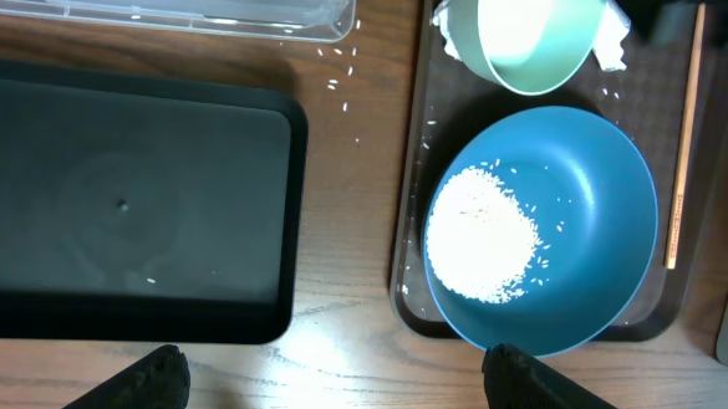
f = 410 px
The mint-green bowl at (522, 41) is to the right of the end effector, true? yes
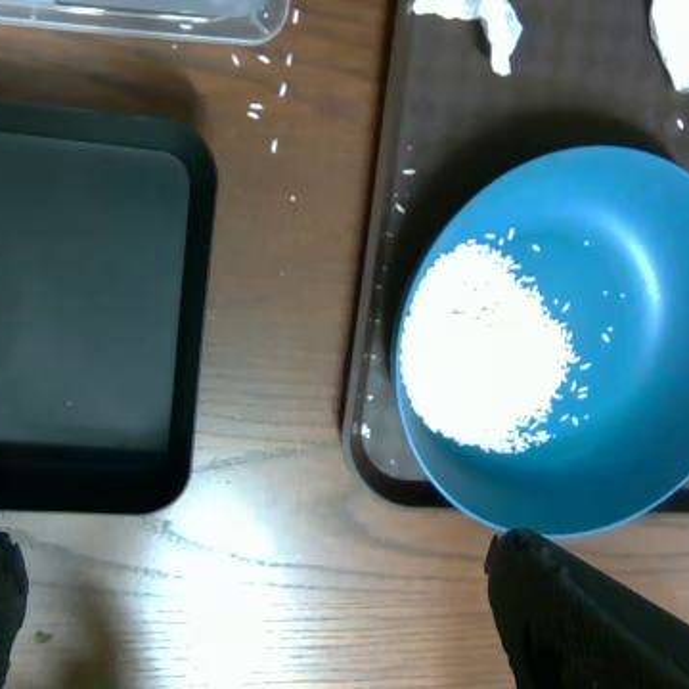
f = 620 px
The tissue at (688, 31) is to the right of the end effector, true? yes
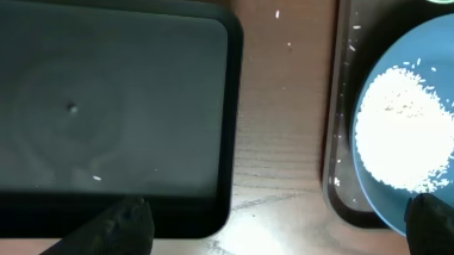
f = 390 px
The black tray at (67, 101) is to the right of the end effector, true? no
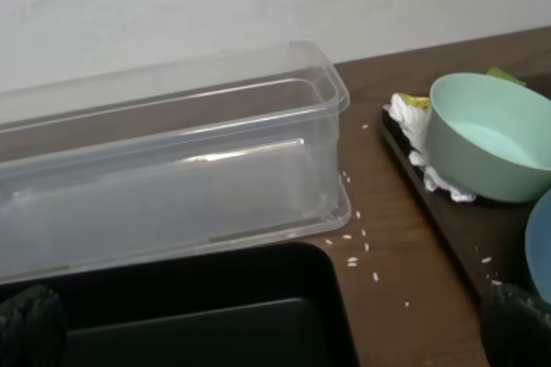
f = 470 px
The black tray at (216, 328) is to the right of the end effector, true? no
